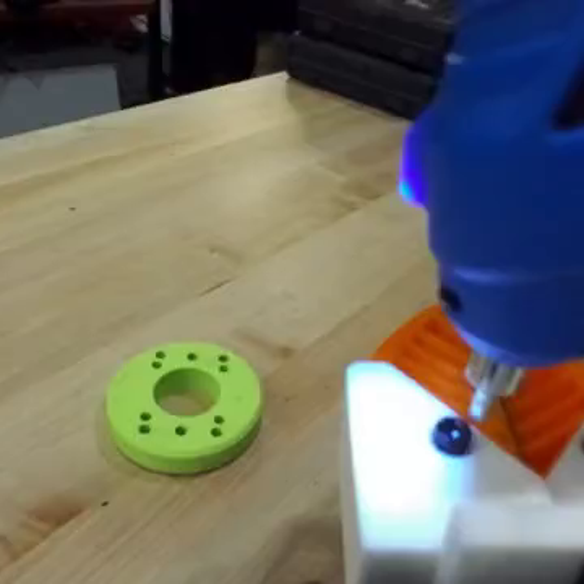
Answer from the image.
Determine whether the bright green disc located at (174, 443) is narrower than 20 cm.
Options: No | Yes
Yes
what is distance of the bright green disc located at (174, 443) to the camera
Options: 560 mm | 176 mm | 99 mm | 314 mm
314 mm
